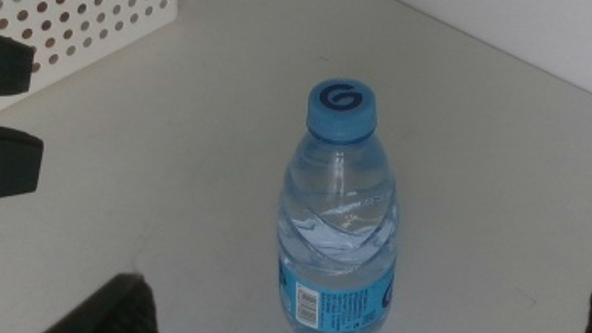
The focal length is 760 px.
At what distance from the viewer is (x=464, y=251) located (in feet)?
1.69

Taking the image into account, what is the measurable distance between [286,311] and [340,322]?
0.04m

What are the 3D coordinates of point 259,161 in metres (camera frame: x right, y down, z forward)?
(-0.027, -0.004, 0.579)

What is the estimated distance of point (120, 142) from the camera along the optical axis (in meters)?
0.59

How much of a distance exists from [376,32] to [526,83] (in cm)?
14.6

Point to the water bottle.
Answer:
(339,215)

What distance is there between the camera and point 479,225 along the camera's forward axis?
53.0 centimetres

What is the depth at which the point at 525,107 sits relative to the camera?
620 millimetres

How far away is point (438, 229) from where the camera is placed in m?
0.53

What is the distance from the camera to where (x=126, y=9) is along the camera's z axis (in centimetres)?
63.4

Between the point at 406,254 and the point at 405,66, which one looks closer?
the point at 406,254

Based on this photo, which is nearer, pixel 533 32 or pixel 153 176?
pixel 153 176

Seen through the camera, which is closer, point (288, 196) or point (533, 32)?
point (288, 196)

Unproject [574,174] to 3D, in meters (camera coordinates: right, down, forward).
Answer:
(0.207, 0.006, 0.562)

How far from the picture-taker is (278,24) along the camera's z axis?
71.0 cm

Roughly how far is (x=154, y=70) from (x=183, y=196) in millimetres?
155

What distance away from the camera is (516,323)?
1.544ft

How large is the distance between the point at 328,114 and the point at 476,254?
212mm
